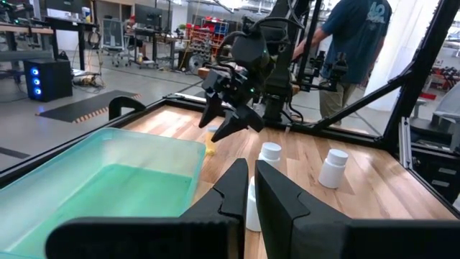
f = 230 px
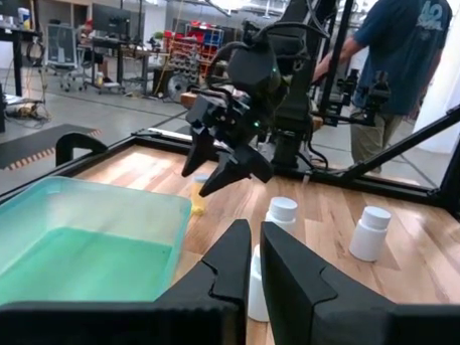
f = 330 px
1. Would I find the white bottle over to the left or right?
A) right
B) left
A)
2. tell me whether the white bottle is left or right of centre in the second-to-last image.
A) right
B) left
A)
